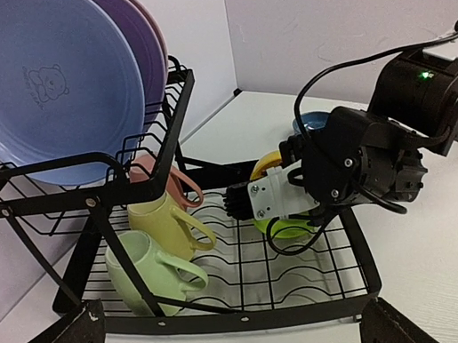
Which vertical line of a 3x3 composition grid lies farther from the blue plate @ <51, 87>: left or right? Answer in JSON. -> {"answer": "right"}
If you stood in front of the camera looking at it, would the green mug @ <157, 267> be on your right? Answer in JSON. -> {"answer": "yes"}
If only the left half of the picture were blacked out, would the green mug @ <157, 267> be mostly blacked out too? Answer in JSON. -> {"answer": "yes"}
